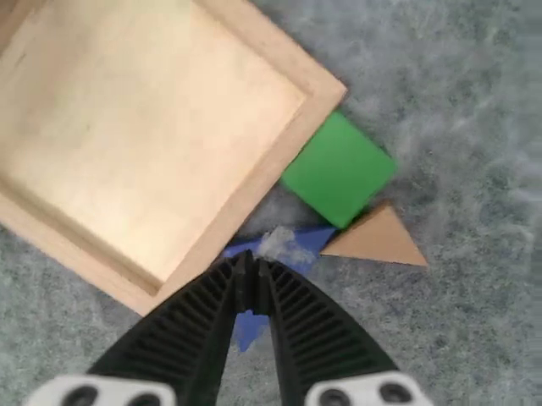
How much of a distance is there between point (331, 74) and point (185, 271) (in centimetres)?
10.2

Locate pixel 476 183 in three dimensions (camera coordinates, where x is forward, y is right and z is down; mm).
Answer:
(168, 86, -8)

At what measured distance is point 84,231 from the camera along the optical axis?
0.162 m

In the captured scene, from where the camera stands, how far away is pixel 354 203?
16.3cm

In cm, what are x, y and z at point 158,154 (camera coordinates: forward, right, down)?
(15.9, -5.0, -2.0)

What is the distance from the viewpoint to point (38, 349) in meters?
0.173

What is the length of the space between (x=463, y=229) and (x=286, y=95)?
9.8cm

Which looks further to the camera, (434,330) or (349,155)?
(434,330)

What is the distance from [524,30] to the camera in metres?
0.158

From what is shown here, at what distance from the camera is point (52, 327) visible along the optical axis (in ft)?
0.563

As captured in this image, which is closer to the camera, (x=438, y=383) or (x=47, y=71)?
(x=47, y=71)

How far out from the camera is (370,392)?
75 mm

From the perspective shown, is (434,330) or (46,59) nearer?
(46,59)

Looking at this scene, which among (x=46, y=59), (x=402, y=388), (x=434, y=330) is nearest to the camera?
(x=402, y=388)

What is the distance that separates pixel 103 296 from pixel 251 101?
0.107 meters

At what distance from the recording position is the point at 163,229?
163 millimetres

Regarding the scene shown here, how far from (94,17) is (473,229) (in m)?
0.181

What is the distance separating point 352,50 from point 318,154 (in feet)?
0.142

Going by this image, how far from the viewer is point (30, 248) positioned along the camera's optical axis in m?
0.166

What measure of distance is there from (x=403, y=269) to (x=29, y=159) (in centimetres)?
16.8

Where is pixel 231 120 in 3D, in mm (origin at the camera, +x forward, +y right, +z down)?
(159, -20, -35)

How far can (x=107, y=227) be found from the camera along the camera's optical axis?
0.163m

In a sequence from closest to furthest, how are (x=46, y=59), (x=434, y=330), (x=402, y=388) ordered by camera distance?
(x=402, y=388) → (x=46, y=59) → (x=434, y=330)
